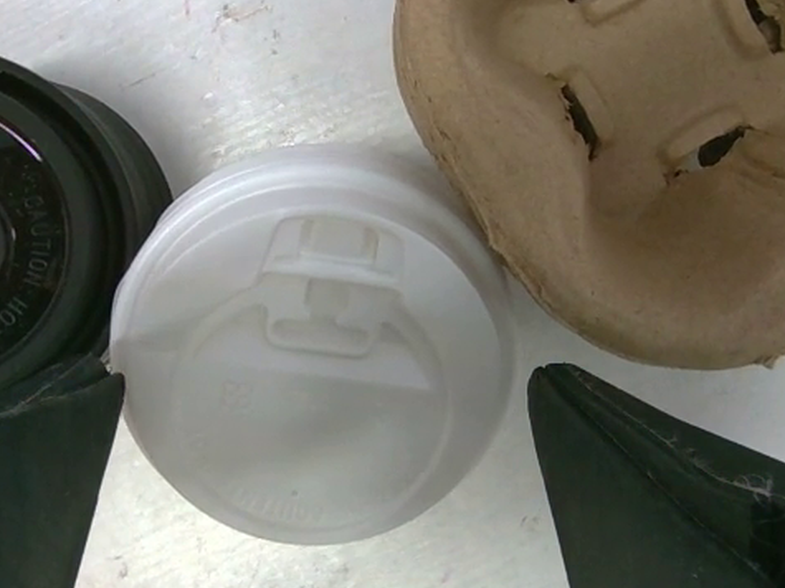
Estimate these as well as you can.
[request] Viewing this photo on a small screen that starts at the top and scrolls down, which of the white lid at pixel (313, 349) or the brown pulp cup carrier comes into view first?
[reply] the brown pulp cup carrier
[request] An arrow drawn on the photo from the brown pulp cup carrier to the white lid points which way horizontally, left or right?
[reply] left
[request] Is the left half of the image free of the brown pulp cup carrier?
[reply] yes
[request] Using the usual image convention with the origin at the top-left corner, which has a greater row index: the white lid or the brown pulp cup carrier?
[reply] the white lid
